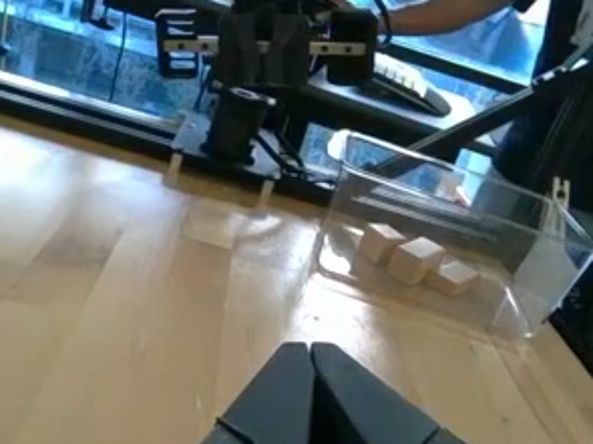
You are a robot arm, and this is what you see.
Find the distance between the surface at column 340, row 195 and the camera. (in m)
0.615 metres
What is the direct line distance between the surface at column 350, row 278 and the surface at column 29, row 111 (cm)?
42.2 centimetres
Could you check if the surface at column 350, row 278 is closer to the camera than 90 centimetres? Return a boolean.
true
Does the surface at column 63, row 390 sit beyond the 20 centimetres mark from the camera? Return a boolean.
true
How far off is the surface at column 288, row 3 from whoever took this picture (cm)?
56.5 centimetres
